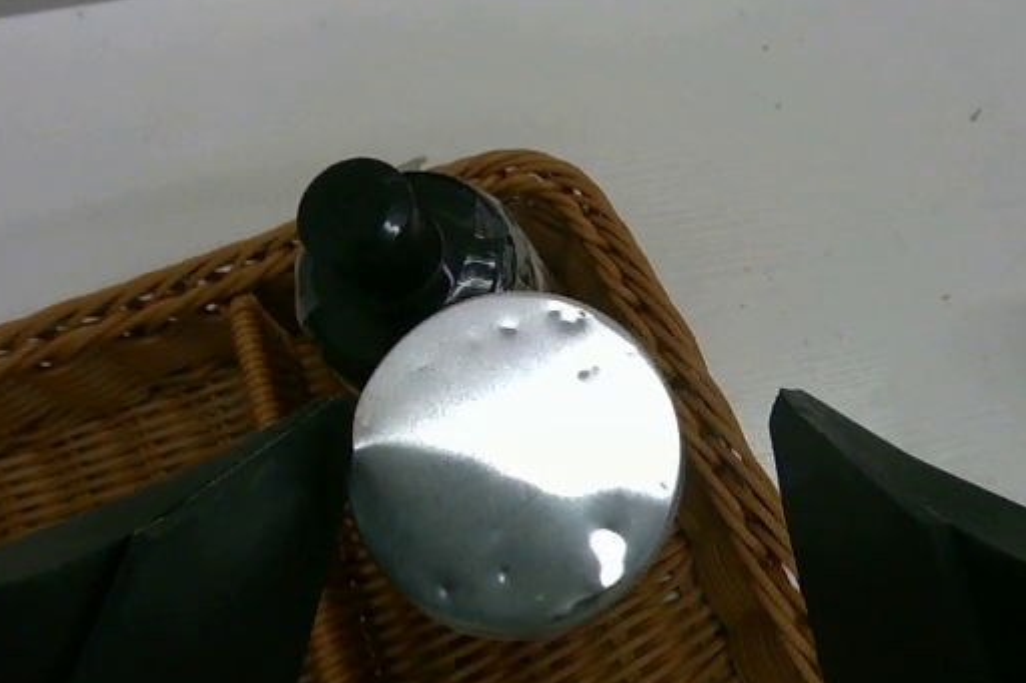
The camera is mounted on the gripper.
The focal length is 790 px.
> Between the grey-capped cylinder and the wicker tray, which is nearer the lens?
The grey-capped cylinder.
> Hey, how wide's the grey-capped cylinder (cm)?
5.5 cm.
